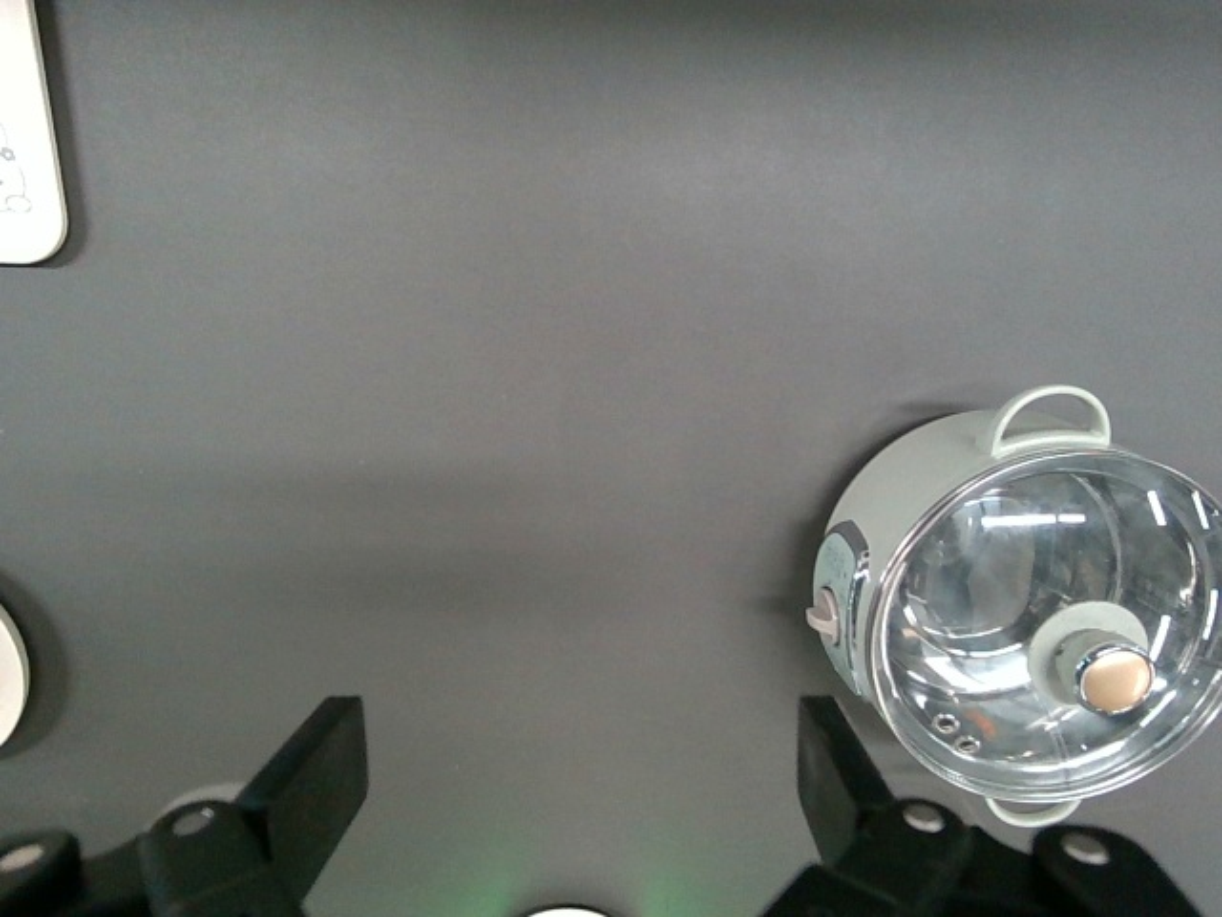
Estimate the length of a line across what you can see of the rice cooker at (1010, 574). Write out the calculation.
Actual span: about 27.0 cm
Endpoints: (885, 449), (1182, 747)
Span in pixels = sqrt((1182 - 885)^2 + (747 - 449)^2) = 421 px
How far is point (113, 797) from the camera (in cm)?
65.1
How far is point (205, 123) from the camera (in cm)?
51.8
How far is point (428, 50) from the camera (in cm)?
50.5
